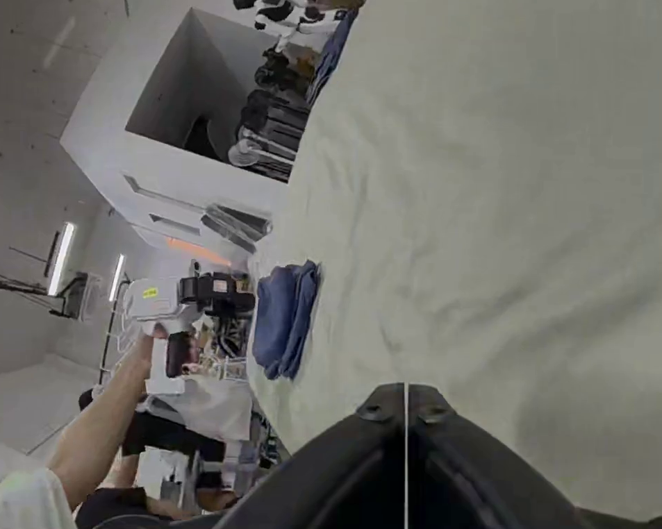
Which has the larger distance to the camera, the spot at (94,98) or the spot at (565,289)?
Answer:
The spot at (94,98)
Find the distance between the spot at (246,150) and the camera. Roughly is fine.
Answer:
169 in
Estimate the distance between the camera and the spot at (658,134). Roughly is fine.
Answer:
4 in
